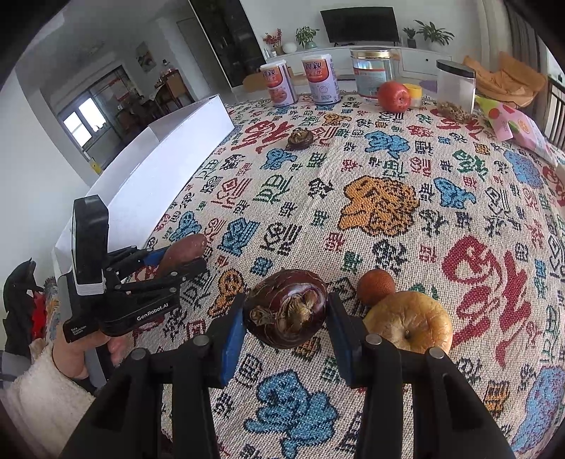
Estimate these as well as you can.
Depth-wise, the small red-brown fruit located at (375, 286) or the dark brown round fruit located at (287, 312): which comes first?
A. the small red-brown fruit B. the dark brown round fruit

B

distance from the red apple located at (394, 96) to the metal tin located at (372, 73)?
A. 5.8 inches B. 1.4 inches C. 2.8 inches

C

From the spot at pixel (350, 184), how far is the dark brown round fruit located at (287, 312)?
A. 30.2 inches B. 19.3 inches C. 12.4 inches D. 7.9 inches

D

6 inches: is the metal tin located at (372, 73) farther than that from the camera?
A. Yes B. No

A

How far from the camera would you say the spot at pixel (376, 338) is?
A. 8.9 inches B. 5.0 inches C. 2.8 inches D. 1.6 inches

C

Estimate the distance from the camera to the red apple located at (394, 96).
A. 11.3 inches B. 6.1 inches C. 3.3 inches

A

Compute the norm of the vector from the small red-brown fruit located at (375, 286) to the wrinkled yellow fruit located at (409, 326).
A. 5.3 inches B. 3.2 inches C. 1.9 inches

C

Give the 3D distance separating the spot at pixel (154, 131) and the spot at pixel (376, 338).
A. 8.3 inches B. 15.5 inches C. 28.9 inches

C

